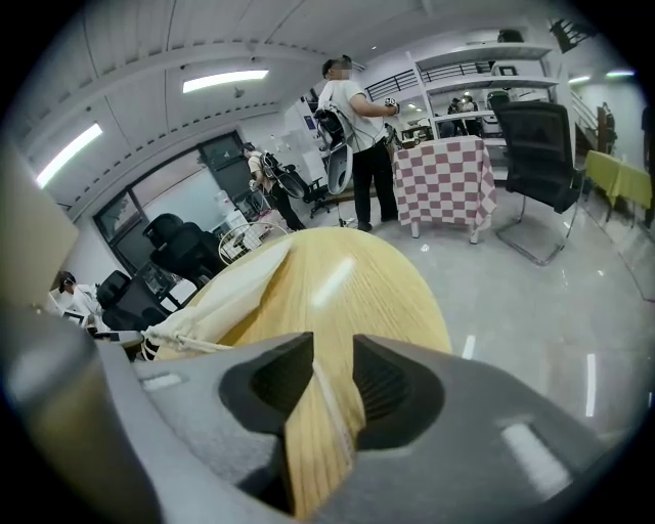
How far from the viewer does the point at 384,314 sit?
5.88 inches

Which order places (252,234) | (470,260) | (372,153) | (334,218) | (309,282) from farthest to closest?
(252,234), (334,218), (372,153), (470,260), (309,282)

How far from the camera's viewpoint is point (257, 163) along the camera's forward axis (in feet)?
6.595

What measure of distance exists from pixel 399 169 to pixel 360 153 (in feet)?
1.806

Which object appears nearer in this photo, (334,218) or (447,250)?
(447,250)

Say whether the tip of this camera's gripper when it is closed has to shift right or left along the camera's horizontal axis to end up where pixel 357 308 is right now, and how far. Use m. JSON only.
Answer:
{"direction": "right", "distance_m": 0.038}

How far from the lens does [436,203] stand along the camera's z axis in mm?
1039

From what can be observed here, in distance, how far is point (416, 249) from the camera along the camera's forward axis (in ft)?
4.353

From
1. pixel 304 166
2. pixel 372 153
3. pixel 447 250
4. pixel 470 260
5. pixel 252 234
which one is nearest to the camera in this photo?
pixel 470 260

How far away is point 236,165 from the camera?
124.05 inches

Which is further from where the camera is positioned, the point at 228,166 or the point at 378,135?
the point at 228,166

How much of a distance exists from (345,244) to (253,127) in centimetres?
464.2

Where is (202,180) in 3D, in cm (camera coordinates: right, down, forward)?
(-283.9, -169.1, 265.4)

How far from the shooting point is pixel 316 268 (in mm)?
260

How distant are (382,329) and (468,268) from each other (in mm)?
1280

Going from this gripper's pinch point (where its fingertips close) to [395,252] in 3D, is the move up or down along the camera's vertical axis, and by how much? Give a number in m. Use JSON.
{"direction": "up", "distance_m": 0.059}

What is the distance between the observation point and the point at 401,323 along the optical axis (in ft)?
0.439

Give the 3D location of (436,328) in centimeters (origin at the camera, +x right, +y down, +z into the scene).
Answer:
(9.5, 6.4, 11.5)

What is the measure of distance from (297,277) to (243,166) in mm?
4339

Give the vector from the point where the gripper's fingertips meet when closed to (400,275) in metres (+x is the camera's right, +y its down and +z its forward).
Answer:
(0.093, -0.030, 0.071)

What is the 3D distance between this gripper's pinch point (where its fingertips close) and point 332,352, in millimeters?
57

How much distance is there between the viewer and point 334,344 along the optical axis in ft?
0.484

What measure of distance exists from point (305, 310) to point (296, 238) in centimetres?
23.9

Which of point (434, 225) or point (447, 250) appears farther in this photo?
point (434, 225)

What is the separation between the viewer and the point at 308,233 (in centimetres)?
39.0

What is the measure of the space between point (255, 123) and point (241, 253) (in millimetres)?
3902

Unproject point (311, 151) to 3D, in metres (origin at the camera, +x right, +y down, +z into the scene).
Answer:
(-0.494, -2.835, 3.711)
